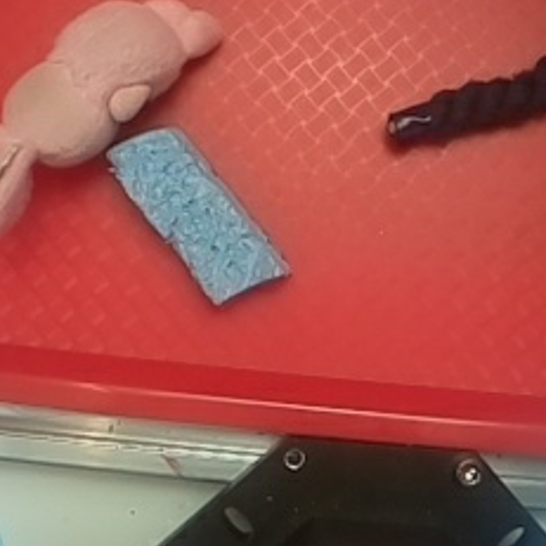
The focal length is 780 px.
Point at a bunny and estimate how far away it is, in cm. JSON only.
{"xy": [83, 93], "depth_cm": 25.7}
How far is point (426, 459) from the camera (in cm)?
26.7
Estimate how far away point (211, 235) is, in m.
0.269
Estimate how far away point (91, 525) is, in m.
0.283
